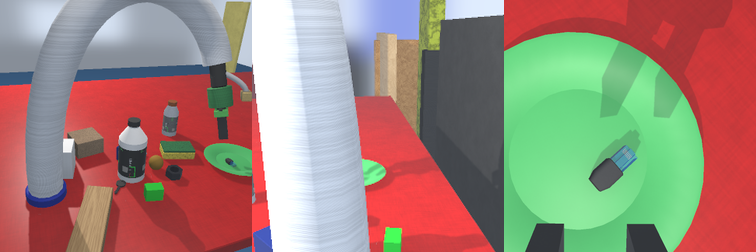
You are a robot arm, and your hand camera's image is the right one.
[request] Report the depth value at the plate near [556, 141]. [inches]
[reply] ~6.7 in
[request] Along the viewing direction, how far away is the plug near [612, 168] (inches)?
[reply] ~6.6 in
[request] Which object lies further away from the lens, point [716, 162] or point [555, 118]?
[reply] point [716, 162]
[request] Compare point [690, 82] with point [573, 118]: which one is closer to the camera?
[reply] point [573, 118]
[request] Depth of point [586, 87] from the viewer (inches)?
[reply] ~7.2 in
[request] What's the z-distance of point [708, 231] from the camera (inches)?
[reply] ~7.9 in
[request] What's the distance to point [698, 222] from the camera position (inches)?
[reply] ~7.8 in
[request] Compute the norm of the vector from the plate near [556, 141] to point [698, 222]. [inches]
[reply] ~4.7 in
